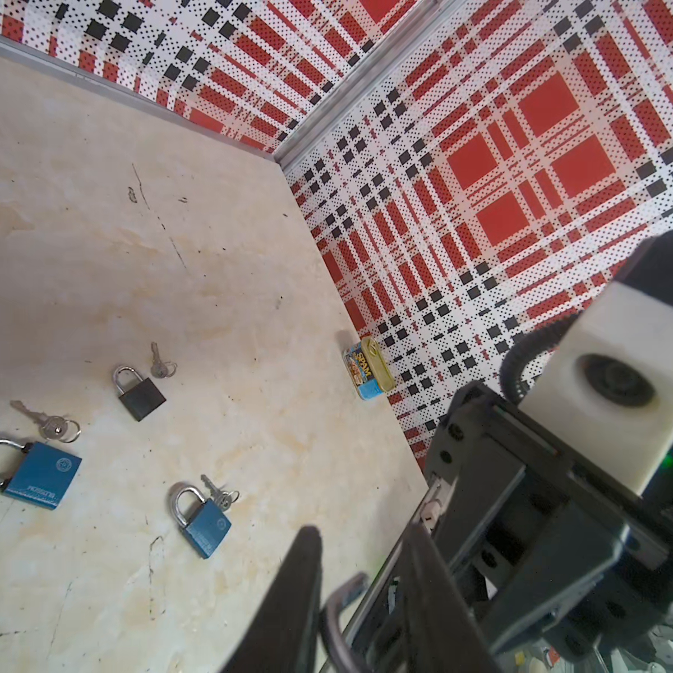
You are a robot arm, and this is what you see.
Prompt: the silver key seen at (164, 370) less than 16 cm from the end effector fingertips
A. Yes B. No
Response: B

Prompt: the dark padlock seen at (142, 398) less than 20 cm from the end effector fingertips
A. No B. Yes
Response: A

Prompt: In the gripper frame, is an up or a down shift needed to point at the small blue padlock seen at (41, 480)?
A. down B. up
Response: A

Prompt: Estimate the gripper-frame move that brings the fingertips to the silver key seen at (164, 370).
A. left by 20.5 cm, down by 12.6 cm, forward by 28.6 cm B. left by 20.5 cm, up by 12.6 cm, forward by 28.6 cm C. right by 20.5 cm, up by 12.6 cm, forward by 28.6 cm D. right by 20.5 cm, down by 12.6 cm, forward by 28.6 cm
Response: A

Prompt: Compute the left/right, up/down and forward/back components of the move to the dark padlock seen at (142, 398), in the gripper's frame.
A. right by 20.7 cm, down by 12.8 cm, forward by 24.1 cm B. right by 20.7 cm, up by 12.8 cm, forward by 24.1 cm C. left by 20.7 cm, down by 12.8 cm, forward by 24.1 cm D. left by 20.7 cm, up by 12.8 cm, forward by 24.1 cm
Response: C

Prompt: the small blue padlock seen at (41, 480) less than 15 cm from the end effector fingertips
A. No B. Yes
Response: A

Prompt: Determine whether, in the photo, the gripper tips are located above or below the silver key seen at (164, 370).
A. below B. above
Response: A

